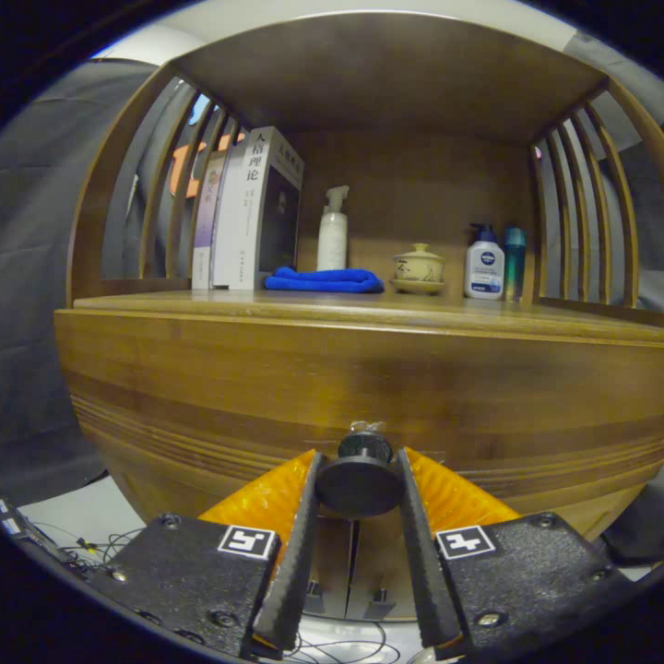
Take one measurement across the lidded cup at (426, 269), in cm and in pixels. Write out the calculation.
Actual size ≈ 7.1 cm
Endpoints: (395, 266), (445, 271)
Size in pixels = √((445 − 395)² + (271 − 266)²) = 50 px
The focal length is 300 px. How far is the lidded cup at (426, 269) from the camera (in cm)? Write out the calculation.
Distance = focal length × actual size ÷ size in pixels = 300 × 7.1 ÷ 50 = 42.6 cm
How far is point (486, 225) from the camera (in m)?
0.422
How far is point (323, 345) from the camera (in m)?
0.140
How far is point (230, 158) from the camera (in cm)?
30.5
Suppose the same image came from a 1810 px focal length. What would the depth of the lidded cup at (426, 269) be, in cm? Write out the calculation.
Distance = focal length × actual size ÷ size in pixels = 1810 × 7.1 ÷ 50 = 257.0 cm
